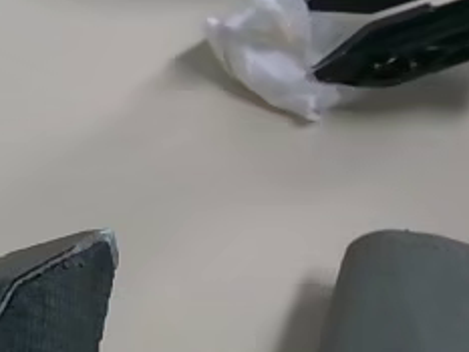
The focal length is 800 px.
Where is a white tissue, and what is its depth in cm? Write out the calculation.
Pixel: (272, 41)
Opposite edges: (259, 96), (309, 10)
Size in pixels = sqrt((309 - 259)^2 + (96 - 10)^2) = 99 px
Real size: about 3.9 cm
Depth = focal length * real size / size in pixels = 800 * 3.9 / 99 = 31.5 cm
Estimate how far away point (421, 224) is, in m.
0.28
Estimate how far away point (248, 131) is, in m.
0.31
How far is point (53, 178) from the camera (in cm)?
28.6
